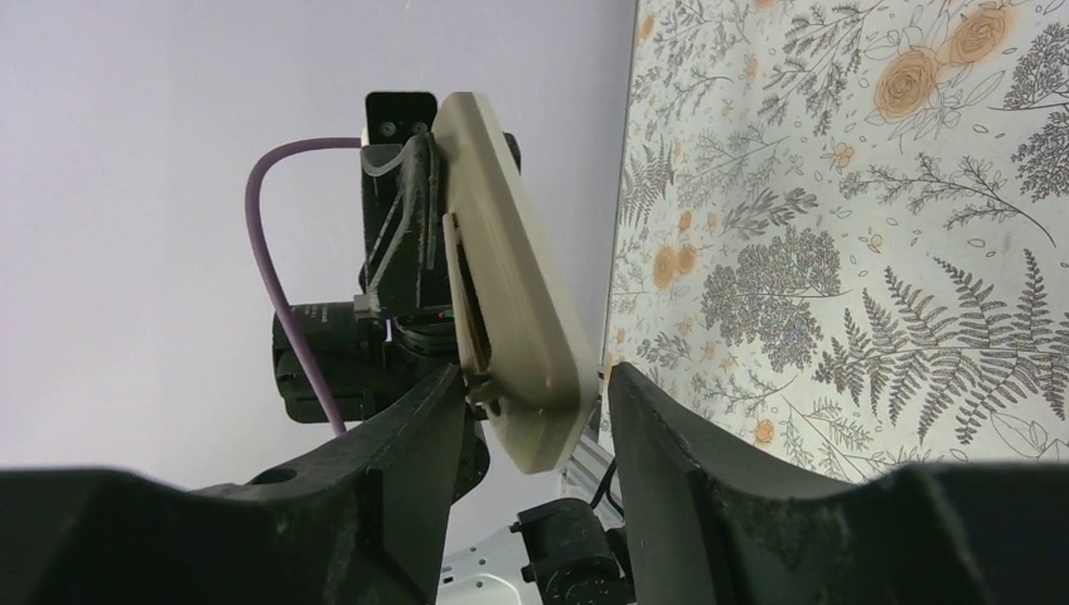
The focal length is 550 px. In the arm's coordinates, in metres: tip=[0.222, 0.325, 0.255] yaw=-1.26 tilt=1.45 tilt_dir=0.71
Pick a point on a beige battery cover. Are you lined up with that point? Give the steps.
Beige battery cover: pixel (528, 364)
Going straight down, the gripper lands at: (536, 375)
Offset right in the picture ≈ 0.018 m
Offset up in the picture ≈ 0.000 m
Picture right, in the arm's axes = (cos(yaw), sin(yaw)) = (cos(-1.26), sin(-1.26)) = (0.306, -0.952)
Picture up, in the arm's axes = (-sin(yaw), cos(yaw)) = (0.952, 0.306)
Move = offset right × picture right + offset up × picture up = 0.018 × (0.306, -0.952) + 0.000 × (0.952, 0.306) = (0.006, -0.017) m
New position = tip + move = (0.222, 0.325) + (0.006, -0.017) = (0.228, 0.308) m
Distance to move = √(0.006² + (-0.017)²) = 0.018 m
Lined up (within 0.02 m)? 0.018 < 0.02, so yes
